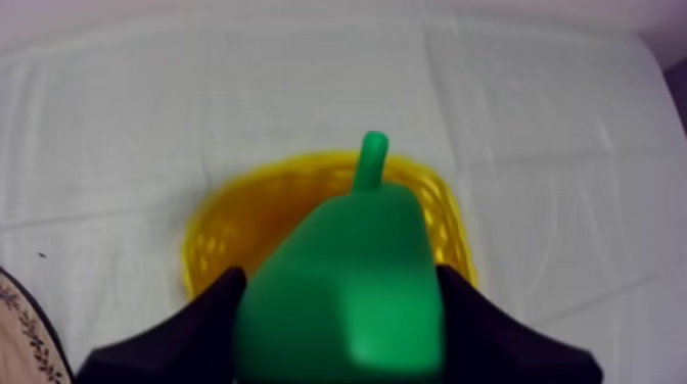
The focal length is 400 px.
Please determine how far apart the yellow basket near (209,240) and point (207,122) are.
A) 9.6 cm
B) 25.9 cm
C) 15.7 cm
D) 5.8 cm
C)
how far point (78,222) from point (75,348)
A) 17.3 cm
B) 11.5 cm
B)
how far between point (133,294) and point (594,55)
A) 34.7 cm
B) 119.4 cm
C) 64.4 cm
C)
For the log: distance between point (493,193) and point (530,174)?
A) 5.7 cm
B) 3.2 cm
A)
